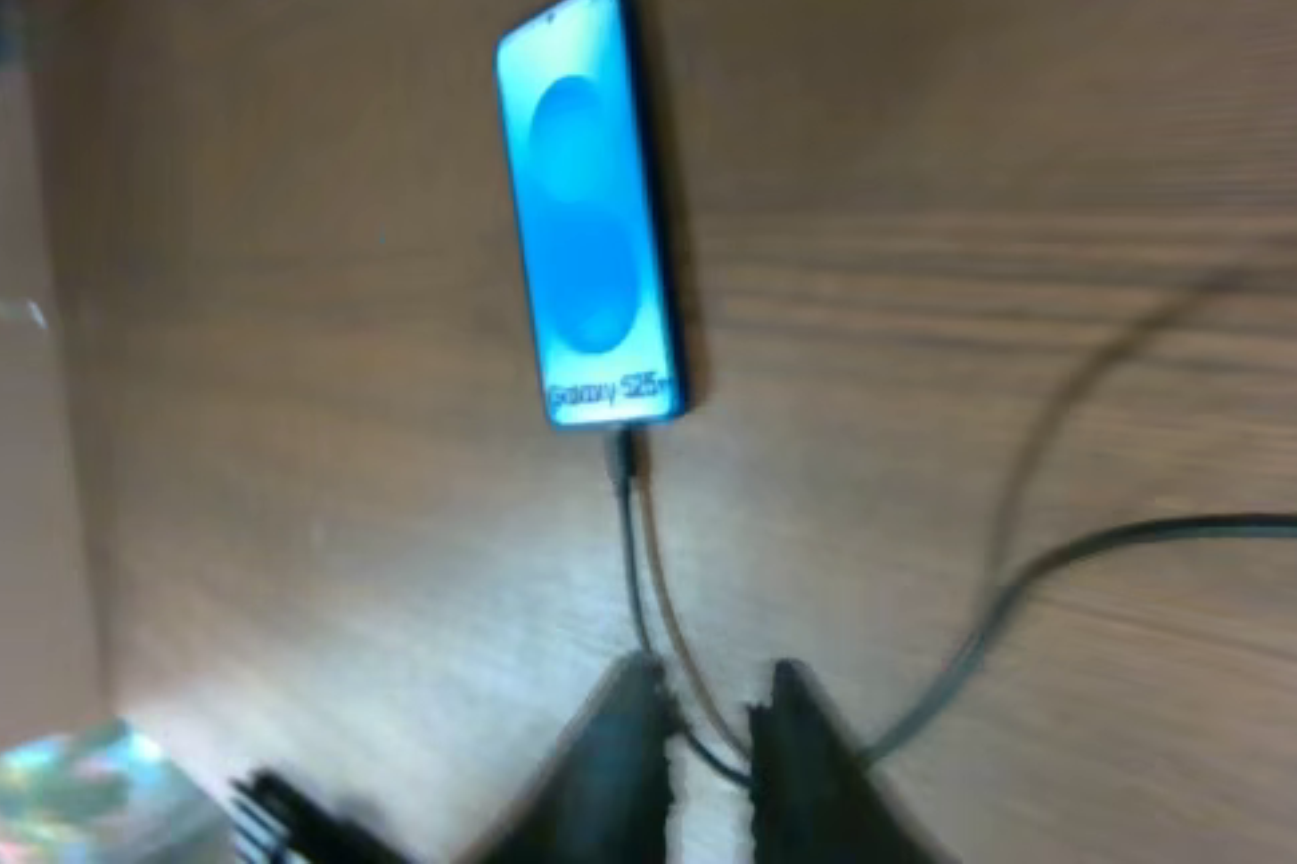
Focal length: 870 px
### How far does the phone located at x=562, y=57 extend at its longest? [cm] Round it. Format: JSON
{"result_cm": 16}

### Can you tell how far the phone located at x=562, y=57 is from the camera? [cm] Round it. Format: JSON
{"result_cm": 32}

